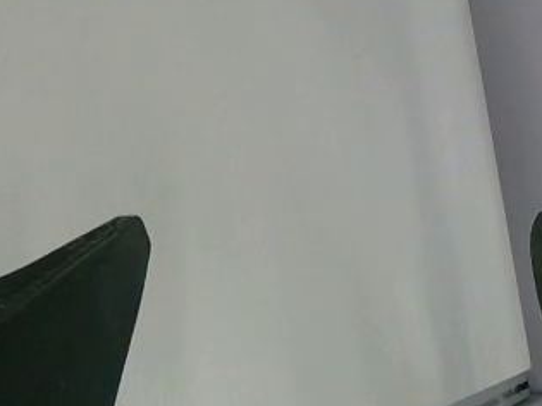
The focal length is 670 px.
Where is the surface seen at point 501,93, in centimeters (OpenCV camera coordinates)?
(32.2, -15.2, 90.7)

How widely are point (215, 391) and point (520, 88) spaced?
2.232 ft

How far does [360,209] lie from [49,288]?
45.1 centimetres

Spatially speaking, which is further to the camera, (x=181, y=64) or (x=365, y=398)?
(x=365, y=398)

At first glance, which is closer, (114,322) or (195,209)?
(114,322)

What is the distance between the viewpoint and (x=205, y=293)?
391 millimetres

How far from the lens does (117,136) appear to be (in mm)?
357

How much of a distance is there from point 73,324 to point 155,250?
0.827 feet

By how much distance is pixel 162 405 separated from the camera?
35.3cm

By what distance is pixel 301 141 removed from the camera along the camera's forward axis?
1.623ft

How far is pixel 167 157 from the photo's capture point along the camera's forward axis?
383 millimetres

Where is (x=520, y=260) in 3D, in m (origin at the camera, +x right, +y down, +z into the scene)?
(0.327, 0.076, 0.864)

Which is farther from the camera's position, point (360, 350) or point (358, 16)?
point (358, 16)

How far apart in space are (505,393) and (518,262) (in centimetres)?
18.4

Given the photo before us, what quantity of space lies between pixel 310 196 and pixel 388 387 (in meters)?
0.167

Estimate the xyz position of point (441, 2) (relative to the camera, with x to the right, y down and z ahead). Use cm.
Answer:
(20.9, -24.6, 79.3)

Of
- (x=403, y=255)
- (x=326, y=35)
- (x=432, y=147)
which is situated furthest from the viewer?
(x=432, y=147)

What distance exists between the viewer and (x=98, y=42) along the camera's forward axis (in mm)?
357

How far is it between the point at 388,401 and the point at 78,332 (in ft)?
1.474

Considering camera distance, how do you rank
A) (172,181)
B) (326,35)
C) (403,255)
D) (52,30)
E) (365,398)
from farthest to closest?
(403,255), (326,35), (365,398), (172,181), (52,30)

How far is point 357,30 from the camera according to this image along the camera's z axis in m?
0.598

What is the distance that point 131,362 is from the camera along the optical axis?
343 mm

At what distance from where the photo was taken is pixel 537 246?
143mm
